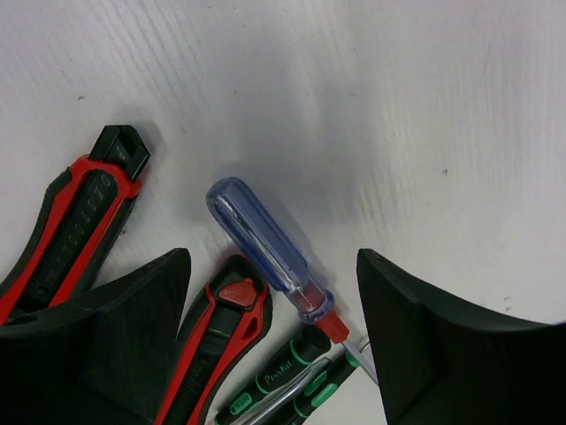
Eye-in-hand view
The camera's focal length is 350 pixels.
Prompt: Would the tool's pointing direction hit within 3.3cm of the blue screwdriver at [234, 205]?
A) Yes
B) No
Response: A

